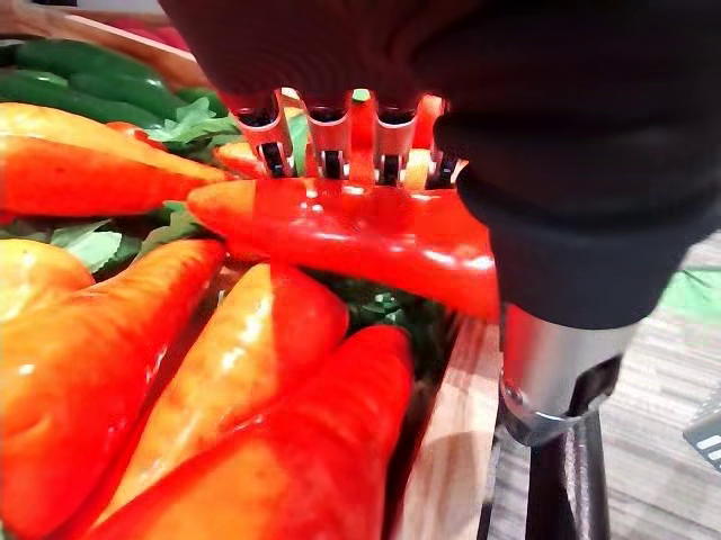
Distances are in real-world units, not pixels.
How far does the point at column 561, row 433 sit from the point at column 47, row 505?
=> approx. 13.8 cm
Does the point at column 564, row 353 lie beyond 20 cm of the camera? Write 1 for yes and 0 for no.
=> 0
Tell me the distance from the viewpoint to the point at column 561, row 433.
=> approx. 10.3 cm
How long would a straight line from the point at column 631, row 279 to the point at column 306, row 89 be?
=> approx. 10.1 cm
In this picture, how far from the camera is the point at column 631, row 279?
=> approx. 6.1 cm
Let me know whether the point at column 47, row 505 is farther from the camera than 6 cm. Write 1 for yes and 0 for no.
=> 1
